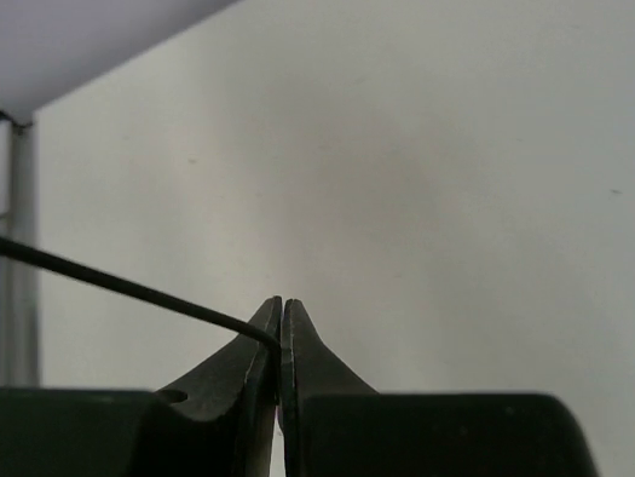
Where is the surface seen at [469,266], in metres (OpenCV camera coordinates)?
(0.122, 0.023, 0.381)

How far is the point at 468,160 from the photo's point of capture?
0.432 meters

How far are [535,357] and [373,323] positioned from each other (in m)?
0.119

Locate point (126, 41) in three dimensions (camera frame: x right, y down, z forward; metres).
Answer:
(-0.279, -0.287, 0.691)

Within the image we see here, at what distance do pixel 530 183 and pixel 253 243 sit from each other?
0.822 feet

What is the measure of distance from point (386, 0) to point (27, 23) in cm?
47.1

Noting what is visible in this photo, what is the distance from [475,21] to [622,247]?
0.967 feet

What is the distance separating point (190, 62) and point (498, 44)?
38.2 centimetres

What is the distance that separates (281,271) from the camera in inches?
16.88

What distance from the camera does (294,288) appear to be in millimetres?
416

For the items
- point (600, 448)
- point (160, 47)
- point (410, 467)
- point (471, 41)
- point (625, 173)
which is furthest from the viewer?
point (160, 47)

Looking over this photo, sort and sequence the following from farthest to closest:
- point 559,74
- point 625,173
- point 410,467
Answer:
point 559,74, point 625,173, point 410,467

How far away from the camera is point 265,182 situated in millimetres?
488

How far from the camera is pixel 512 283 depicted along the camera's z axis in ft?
1.196

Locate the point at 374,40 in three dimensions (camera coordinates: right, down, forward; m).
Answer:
(0.064, -0.225, 0.549)

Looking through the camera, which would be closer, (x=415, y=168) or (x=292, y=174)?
(x=415, y=168)

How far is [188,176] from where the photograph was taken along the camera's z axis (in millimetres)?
526

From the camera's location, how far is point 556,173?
0.400m

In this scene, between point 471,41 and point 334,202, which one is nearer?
point 334,202

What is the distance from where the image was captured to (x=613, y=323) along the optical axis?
330 mm

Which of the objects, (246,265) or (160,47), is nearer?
(246,265)

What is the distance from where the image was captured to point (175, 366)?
0.411 metres

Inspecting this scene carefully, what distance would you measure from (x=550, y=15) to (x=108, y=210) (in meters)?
0.516
